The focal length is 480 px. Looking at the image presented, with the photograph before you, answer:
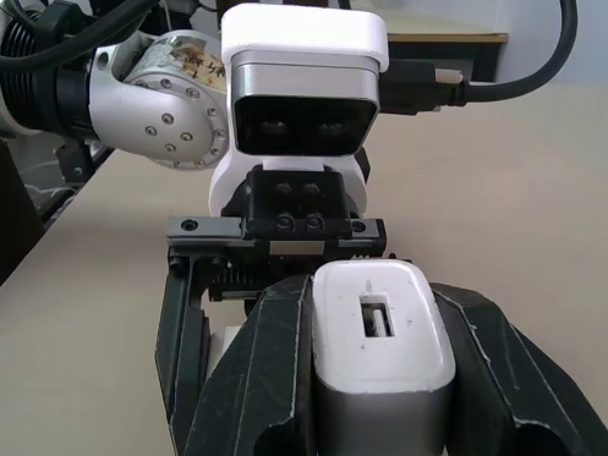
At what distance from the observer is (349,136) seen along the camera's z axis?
15.5 cm

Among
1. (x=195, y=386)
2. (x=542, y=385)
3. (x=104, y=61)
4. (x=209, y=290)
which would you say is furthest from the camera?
(x=104, y=61)

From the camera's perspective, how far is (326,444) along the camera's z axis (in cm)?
7.4

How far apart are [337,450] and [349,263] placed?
35mm

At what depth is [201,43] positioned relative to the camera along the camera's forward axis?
0.245 m

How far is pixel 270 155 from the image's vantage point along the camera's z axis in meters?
0.171

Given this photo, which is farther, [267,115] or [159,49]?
[159,49]

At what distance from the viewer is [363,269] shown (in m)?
0.093

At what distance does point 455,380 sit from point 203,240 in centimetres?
10.6

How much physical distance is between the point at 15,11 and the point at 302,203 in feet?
0.565

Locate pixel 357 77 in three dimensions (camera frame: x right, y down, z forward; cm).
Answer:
(1.5, -4.1, 13.2)

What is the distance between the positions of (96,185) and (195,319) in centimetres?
29.7

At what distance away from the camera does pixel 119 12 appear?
16.9cm

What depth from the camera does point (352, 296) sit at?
0.085 meters

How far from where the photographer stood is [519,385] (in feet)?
0.199

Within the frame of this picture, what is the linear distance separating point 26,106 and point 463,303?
0.244m

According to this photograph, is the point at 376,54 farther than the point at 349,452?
Yes

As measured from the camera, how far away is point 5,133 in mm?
265

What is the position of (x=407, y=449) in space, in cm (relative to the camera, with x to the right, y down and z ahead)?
(1.6, 3.5, 7.4)

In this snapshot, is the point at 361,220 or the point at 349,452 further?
the point at 361,220

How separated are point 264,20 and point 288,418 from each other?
10.6cm

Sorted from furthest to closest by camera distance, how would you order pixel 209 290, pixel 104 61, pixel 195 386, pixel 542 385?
pixel 104 61 > pixel 209 290 > pixel 195 386 > pixel 542 385

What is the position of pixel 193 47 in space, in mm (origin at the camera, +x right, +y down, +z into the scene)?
(-54, -89, 242)
